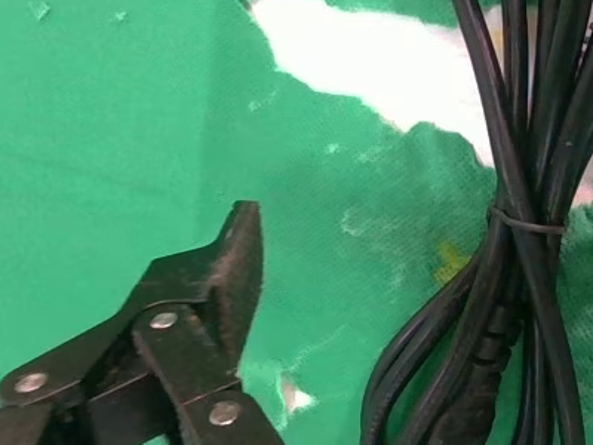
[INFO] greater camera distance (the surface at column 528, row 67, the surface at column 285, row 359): The surface at column 285, row 359
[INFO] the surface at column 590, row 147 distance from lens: 5.3 inches
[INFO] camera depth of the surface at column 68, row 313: 9.6 inches
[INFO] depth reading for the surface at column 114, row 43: 8.5 inches
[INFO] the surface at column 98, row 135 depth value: 8.9 inches
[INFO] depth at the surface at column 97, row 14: 8.6 inches
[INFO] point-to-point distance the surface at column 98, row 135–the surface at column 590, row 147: 6.3 inches
